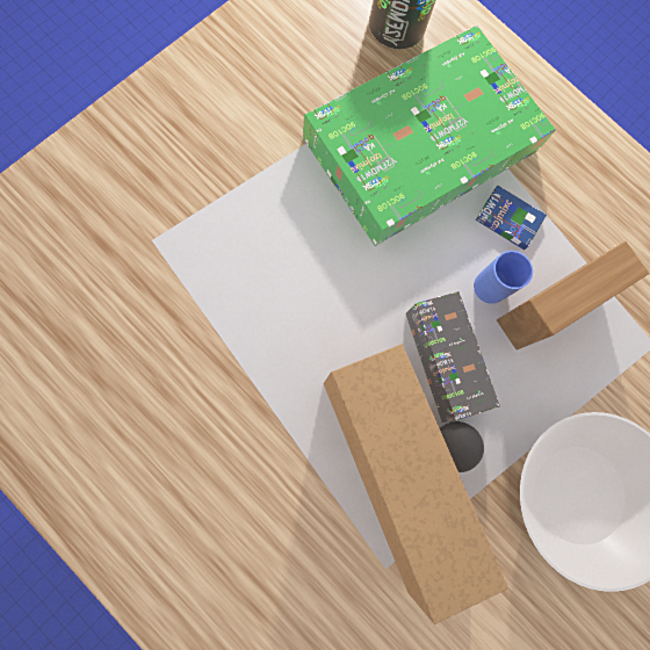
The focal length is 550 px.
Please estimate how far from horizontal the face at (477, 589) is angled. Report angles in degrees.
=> roughly 0°
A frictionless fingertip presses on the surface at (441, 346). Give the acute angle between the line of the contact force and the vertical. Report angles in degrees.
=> roughly 0°
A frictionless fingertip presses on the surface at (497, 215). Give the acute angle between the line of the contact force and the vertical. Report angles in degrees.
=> roughly 0°
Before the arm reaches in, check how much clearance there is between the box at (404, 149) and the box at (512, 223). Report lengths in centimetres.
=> roughly 1.2cm
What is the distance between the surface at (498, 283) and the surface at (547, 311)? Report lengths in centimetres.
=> roughly 5.2cm
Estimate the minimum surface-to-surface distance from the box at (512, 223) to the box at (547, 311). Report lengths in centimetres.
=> roughly 4.6cm
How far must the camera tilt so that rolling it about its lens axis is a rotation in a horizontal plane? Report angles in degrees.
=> roughly 13°
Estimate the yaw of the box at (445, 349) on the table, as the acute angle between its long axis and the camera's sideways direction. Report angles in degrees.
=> roughly 73°
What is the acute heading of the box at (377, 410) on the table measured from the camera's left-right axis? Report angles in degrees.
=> roughly 68°
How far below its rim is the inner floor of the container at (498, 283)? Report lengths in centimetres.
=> roughly 5.3cm
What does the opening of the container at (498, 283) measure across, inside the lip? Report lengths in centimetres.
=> roughly 3.5cm
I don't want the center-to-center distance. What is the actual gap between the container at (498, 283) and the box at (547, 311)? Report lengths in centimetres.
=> roughly 1.3cm
